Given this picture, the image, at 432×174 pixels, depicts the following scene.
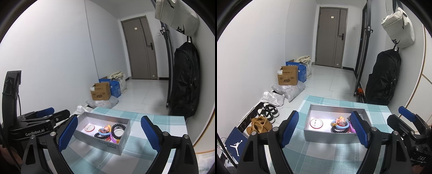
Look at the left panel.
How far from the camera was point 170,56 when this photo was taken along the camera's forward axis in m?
0.652

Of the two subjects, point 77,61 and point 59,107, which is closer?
point 59,107

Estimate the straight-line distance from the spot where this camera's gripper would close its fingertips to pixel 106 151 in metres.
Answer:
0.145

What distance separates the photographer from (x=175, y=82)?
36.9 cm

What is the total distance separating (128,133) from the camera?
0.219 m

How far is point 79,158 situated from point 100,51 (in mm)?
1569

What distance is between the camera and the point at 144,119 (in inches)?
3.79

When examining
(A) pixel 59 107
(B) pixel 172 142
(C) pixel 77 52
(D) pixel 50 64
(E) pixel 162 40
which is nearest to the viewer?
(B) pixel 172 142

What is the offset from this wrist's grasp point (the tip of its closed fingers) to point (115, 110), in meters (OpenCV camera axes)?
(0.027, 0.050, 0.265)

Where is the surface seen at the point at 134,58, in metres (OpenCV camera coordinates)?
(0.742, -1.032, 2.264)

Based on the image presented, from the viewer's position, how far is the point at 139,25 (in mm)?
1681

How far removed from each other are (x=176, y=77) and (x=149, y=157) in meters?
0.435

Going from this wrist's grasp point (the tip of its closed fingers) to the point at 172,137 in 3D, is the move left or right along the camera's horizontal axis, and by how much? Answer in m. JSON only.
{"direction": "right", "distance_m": 0.062}

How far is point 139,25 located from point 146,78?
1.640 meters

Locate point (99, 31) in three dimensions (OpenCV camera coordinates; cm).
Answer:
(-20.2, -125.8, 131.8)

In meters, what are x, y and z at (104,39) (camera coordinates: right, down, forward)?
(-0.113, -1.129, 1.457)

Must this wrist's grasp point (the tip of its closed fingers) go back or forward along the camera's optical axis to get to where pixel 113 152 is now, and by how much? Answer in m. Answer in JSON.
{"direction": "forward", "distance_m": 0.049}

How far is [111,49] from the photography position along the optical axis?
5.537 ft

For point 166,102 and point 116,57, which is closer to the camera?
point 166,102

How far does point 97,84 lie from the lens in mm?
1289

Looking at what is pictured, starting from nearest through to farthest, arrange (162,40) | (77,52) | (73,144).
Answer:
1. (73,144)
2. (77,52)
3. (162,40)

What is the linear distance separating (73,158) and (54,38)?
1.161 metres

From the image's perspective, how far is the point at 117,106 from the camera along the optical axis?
48.15 inches

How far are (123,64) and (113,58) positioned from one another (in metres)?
0.549

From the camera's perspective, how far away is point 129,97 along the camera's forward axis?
144.7cm

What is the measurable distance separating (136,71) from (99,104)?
179.6 cm
